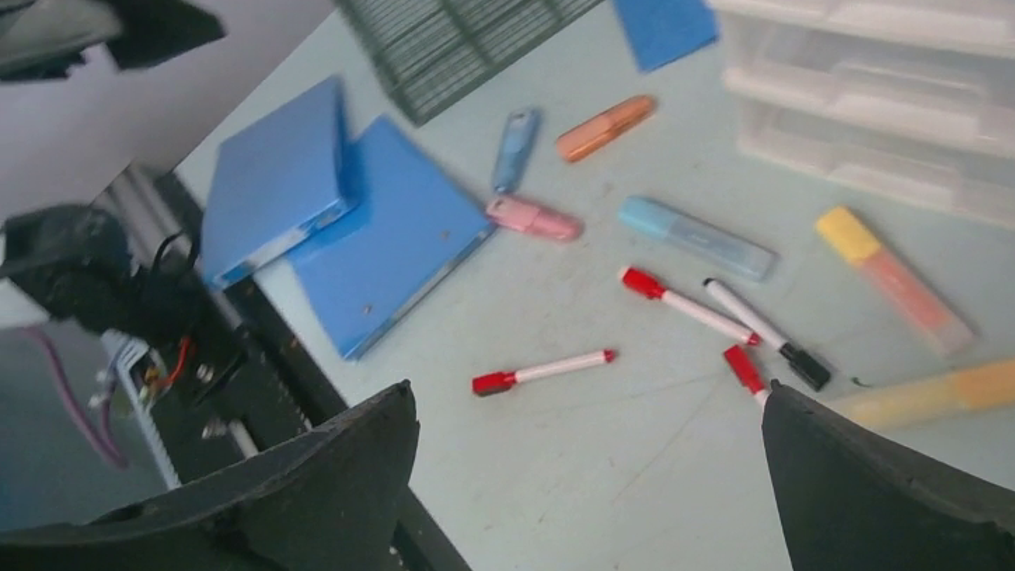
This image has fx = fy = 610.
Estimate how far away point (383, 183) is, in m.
0.566
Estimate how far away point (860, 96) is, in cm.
33.9
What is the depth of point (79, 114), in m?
0.691
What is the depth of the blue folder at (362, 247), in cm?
53.7
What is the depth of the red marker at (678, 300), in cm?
42.5
